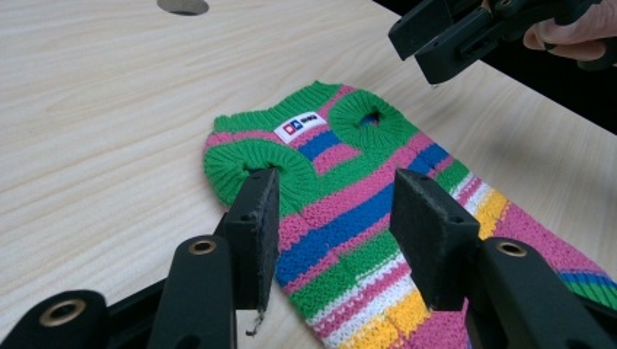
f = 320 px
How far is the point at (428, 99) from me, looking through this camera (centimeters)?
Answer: 30.1
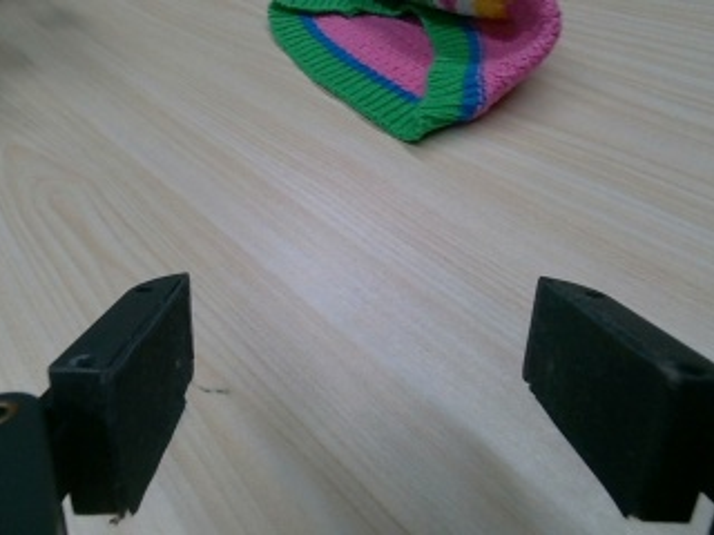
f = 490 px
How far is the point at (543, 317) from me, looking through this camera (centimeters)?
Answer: 9.5
